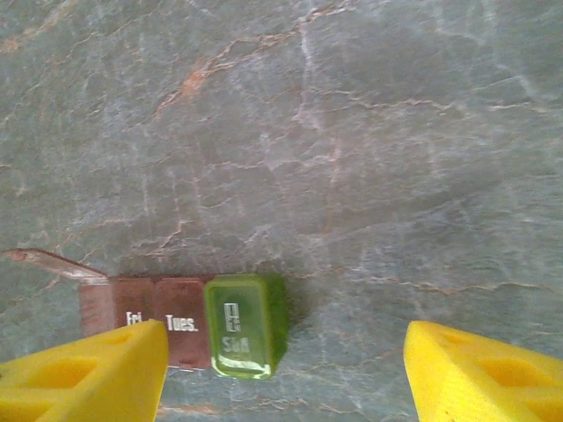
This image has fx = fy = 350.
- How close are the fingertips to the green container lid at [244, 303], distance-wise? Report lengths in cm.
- 4.6 cm.
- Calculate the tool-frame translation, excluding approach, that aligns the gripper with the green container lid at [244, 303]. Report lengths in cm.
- Left 1.6 cm; down 2.1 cm.
